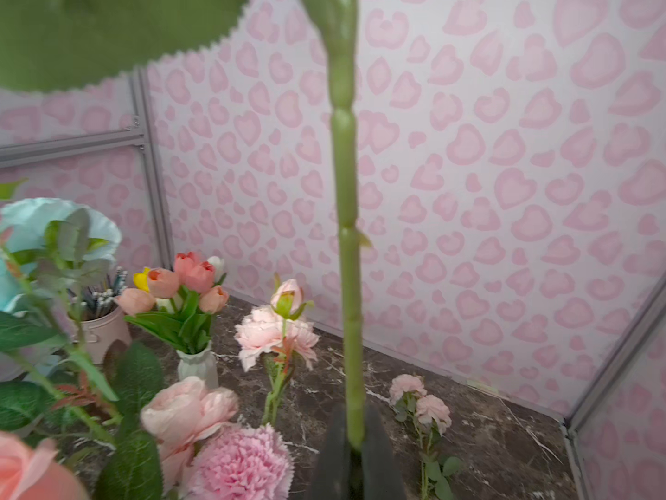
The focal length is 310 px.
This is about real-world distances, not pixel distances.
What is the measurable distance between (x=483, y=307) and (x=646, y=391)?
1.001 feet

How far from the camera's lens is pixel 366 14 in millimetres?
568

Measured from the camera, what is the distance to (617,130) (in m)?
0.483

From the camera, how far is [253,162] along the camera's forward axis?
783mm

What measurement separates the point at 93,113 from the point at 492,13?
84.6 centimetres

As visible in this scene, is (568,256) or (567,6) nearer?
(567,6)

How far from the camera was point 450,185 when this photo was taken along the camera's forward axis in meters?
0.625

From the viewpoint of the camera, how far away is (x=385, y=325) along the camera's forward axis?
82.2 cm

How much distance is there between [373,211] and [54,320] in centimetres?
58.6

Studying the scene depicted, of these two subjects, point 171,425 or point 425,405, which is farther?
point 425,405

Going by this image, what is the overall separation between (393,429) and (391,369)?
0.476ft

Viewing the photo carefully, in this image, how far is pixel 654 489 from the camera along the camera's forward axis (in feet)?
1.591

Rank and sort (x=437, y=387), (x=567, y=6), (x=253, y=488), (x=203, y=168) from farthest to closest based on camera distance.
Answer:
(x=203, y=168), (x=437, y=387), (x=567, y=6), (x=253, y=488)

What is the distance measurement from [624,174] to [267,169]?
0.718 metres

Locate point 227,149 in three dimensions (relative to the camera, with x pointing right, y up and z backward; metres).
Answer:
(-0.260, 0.236, -0.795)

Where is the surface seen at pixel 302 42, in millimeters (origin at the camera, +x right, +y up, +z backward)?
(-60, 393, -631)

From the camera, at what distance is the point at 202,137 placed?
2.653 feet

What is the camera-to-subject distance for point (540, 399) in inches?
28.78

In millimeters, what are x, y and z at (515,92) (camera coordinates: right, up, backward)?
(323, 258, -523)

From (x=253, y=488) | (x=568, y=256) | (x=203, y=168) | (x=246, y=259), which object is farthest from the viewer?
(x=246, y=259)

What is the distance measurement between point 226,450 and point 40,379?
5.13 inches

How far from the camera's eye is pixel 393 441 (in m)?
0.625

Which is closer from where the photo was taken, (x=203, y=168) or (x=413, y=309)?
(x=413, y=309)
